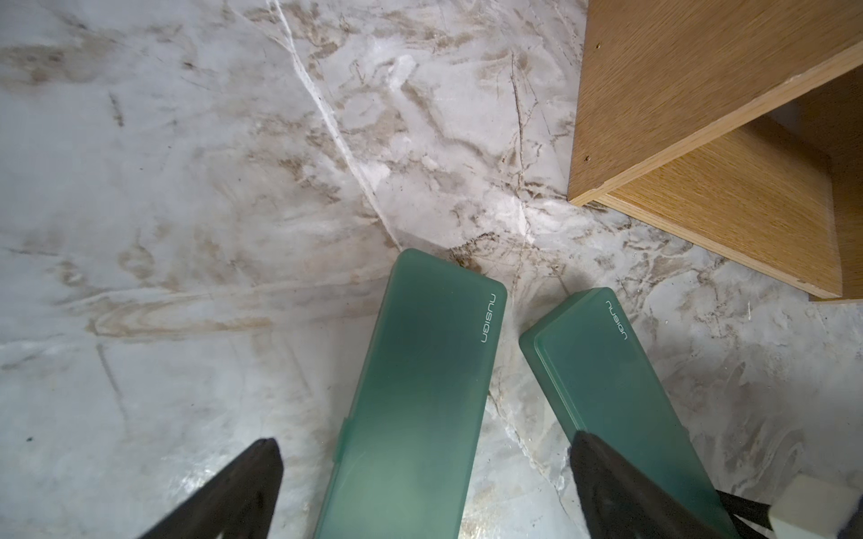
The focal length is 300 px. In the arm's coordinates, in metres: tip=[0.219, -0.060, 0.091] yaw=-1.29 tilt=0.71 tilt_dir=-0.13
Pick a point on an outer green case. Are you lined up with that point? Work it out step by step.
Outer green case: at (409, 436)
Where the gripper would land if it went straight down: (389, 410)
Error right in the image: about 0.010 m
Error up in the image: about -0.012 m
Image right, in the arm's axes = (cos(yaw), sin(yaw)) = (cos(-1.29), sin(-1.29)) = (0.277, -0.961)
Image up, in the arm's axes = (-sin(yaw), cos(yaw)) = (0.961, 0.277)
Move = error right * image right + error up * image up = 0.010 * (0.277, -0.961) + (-0.012) * (0.961, 0.277) = (-0.009, -0.013) m
New position = tip + move = (0.219, -0.060) + (-0.009, -0.013) = (0.210, -0.073) m
Length of the move = sqrt((-0.009)^2 + (-0.013)^2) = 0.016 m
Lined up (within 0.02 m)? 0.016 < 0.02, so yes
